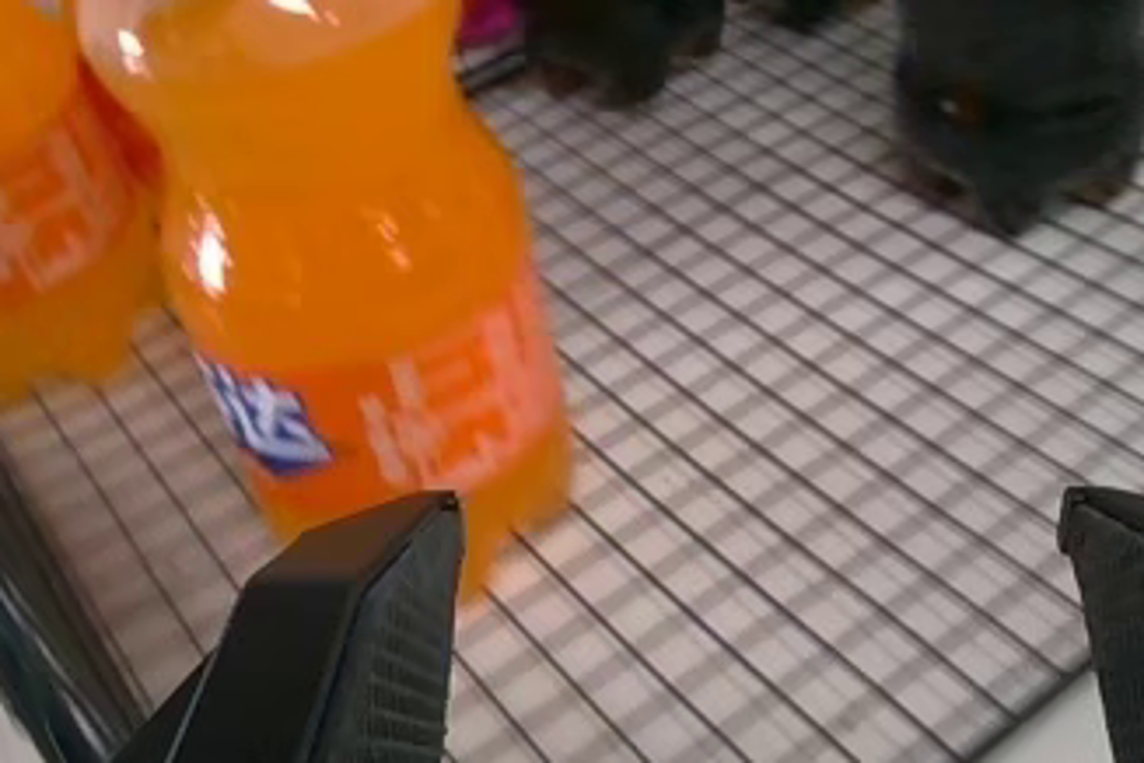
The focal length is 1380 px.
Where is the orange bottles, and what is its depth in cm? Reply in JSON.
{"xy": [302, 215], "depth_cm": 21.0}
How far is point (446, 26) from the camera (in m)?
0.209
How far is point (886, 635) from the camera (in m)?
0.242
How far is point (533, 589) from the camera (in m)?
0.263
